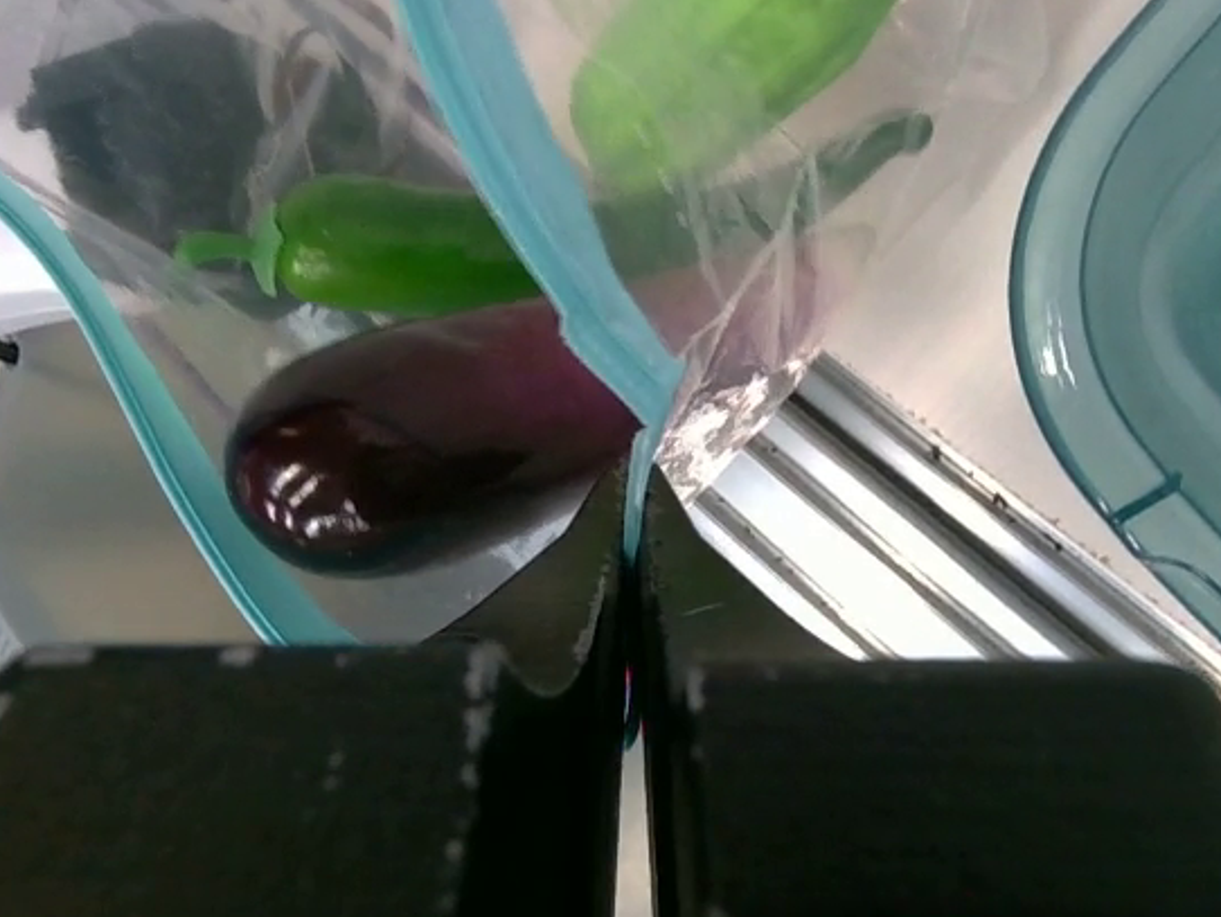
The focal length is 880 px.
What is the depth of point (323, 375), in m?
0.151
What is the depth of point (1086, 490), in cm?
21.1
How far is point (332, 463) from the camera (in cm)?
14.1
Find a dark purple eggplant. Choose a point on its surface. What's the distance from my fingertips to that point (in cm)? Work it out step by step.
Where the fingertips would meet: pixel (627, 533), depth: about 14.9 cm
Dark purple eggplant: pixel (411, 429), depth: about 14.8 cm
Ahead = object depth - fingertip depth = 14.8 - 14.9 = -0.1 cm
Right of the fingertips: about -3.6 cm
Down from the fingertips: about -1.8 cm
Straight-line distance = sqrt(ahead^2 + right^2 + down^2) = sqrt((-0.1)^2 + (-3.6)^2 + (-1.8)^2) = 4.0 cm
